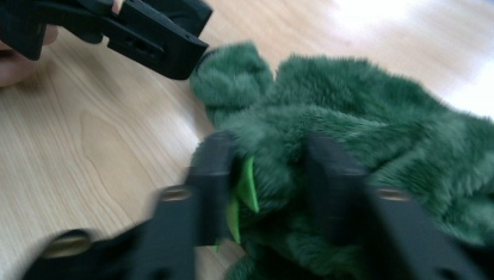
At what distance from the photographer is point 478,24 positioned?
28.2cm

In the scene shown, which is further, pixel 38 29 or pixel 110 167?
pixel 110 167

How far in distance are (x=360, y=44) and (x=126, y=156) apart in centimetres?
21.9

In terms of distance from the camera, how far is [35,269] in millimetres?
50

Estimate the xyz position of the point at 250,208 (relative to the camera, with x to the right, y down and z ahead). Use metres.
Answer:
(0.001, 0.025, 0.093)

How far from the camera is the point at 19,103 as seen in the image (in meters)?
0.164

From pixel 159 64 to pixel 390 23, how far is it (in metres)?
0.252

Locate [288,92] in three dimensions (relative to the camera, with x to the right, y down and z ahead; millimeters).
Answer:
(21, -25, 135)

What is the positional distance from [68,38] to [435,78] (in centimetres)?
30.3

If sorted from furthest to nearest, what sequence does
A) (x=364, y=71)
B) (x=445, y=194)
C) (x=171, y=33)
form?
(x=364, y=71) > (x=171, y=33) > (x=445, y=194)

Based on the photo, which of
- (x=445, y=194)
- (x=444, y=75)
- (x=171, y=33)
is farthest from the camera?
(x=444, y=75)

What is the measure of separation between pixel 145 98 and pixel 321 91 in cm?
11.7

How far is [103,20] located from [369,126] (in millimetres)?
114

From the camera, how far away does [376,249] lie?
0.197 feet

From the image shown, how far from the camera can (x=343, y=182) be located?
0.071m

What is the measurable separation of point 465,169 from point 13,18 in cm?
16.4

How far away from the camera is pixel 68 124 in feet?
0.521

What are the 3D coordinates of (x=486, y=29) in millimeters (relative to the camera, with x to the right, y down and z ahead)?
(256, -119, 276)

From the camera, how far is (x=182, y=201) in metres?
0.064

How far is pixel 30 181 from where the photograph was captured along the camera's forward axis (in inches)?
5.37

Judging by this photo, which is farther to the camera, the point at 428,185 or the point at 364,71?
the point at 364,71

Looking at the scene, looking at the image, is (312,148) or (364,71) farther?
(364,71)

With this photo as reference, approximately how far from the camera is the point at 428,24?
0.271m
